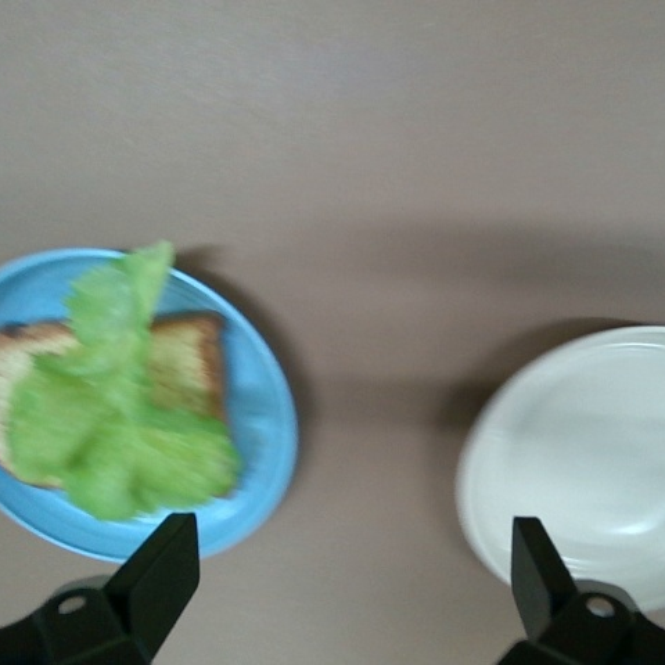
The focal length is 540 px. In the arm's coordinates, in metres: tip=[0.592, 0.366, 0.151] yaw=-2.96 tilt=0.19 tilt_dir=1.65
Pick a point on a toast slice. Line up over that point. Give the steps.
Toast slice: pixel (187, 374)
Spot straight below the gripper: (379, 359)
Gap right in the picture: about -0.103 m
Gap up in the picture: about 0.001 m
Picture right, in the arm's axes = (cos(yaw), sin(yaw)) = (cos(-2.96), sin(-2.96)) = (-0.984, -0.181)
Picture up, in the arm's axes = (-sin(yaw), cos(yaw)) = (0.181, -0.984)
Move = gap right * picture right + gap up * picture up = -0.103 * (-0.984, -0.181) + 0.001 * (0.181, -0.984) = (0.102, 0.018) m
New position = tip + move = (0.592, 0.366) + (0.102, 0.018) = (0.694, 0.384) m
Distance to move = sqrt(0.102^2 + 0.018^2) = 0.104 m
Lined up before moving (within 0.02 m)? 0.104 >= 0.02, so no
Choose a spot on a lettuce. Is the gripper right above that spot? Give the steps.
Lettuce: pixel (129, 457)
Spot straight below the gripper: (379, 359)
Gap right in the picture: about -0.139 m
Gap up in the picture: about -0.046 m
Picture right, in the arm's axes = (cos(yaw), sin(yaw)) = (cos(-2.96), sin(-2.96)) = (-0.984, -0.181)
Picture up, in the arm's axes = (-sin(yaw), cos(yaw)) = (0.181, -0.984)
Move = gap right * picture right + gap up * picture up = -0.139 * (-0.984, -0.181) + (-0.046) * (0.181, -0.984) = (0.128, 0.070) m
New position = tip + move = (0.592, 0.366) + (0.128, 0.070) = (0.720, 0.436) m
Distance to move = sqrt(0.128^2 + 0.070^2) = 0.146 m
Lined up (within 0.02 m)? 0.146 >= 0.02, so no
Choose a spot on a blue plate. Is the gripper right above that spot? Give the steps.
Blue plate: pixel (24, 291)
Spot straight below the gripper: (379, 359)
Gap right in the picture: about -0.189 m
Gap up in the picture: about 0.046 m
Picture right, in the arm's axes = (cos(yaw), sin(yaw)) = (cos(-2.96), sin(-2.96)) = (-0.984, -0.181)
Picture up, in the arm's axes = (-sin(yaw), cos(yaw)) = (0.181, -0.984)
Move = gap right * picture right + gap up * picture up = -0.189 * (-0.984, -0.181) + 0.046 * (0.181, -0.984) = (0.194, -0.011) m
New position = tip + move = (0.592, 0.366) + (0.194, -0.011) = (0.786, 0.355) m
Distance to move = sqrt(0.194^2 + (-0.011)^2) = 0.194 m
Lined up (within 0.02 m)? 0.194 >= 0.02, so no
